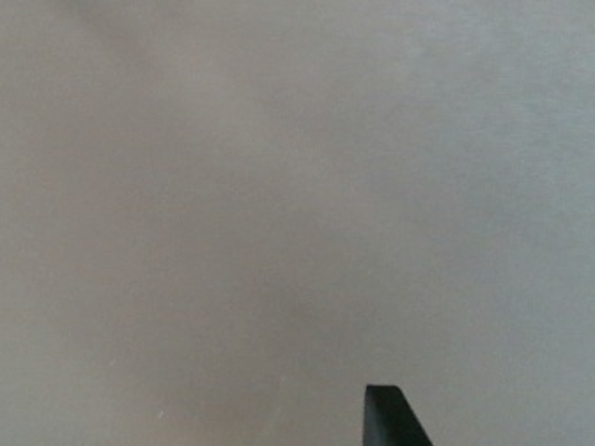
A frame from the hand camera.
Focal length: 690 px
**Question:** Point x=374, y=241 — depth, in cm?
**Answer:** Roughly 33.0 centimeters from the viewpoint.

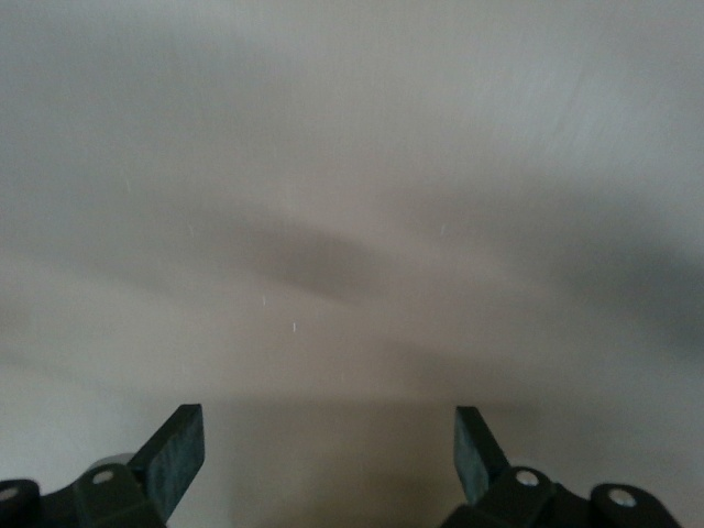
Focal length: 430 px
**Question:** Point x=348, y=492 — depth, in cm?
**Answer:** Roughly 32.2 centimeters from the viewpoint.

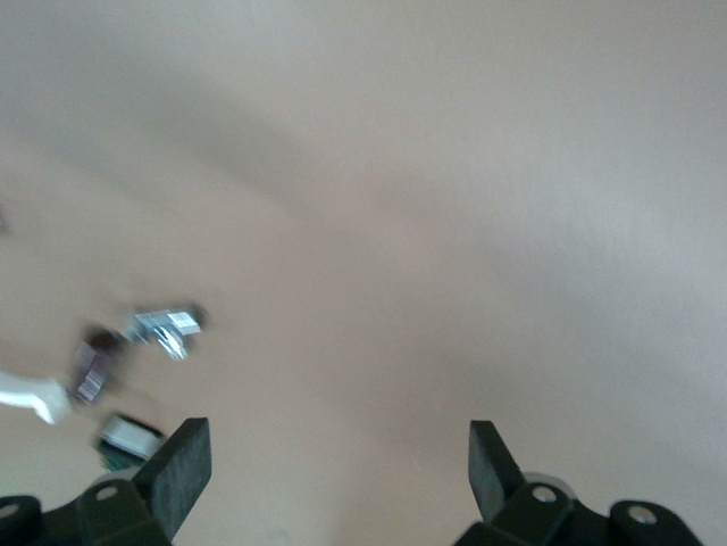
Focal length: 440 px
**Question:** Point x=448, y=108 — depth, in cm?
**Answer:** Roughly 30.2 centimeters from the viewpoint.

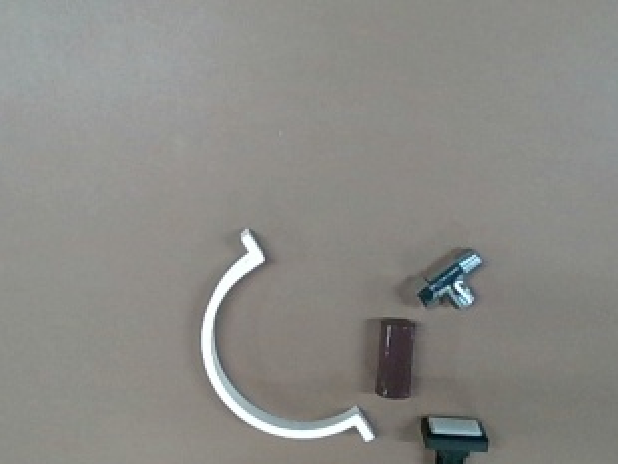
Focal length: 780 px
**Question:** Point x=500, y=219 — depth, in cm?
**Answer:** Roughly 64.1 centimeters from the viewpoint.

